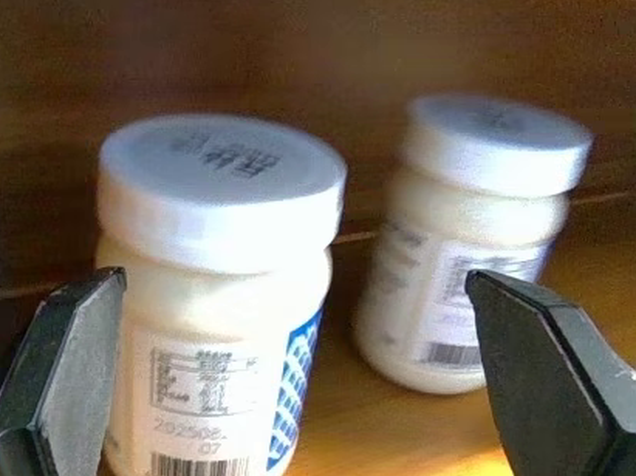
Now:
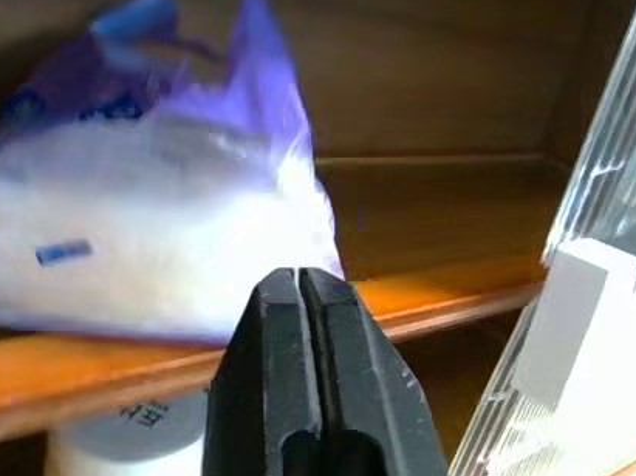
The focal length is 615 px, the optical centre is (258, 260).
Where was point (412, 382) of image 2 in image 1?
on the gripper
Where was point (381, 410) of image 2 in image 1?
on the gripper
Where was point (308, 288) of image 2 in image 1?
on the gripper
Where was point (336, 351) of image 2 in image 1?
on the gripper
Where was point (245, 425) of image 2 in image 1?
on the gripper
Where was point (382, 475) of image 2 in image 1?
on the gripper
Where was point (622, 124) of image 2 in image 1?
out of view
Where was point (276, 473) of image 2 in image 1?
on the gripper
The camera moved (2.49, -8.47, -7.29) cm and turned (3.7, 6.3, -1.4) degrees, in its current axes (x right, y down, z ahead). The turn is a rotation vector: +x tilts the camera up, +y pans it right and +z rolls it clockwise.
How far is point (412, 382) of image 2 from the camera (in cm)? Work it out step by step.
In image 1: it moves with the camera, so can't triangulate
Depth by eye ≈ 7.9 cm
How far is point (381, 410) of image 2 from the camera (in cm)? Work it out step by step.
In image 1: it moves with the camera, so can't triangulate
Depth by eye ≈ 7.3 cm
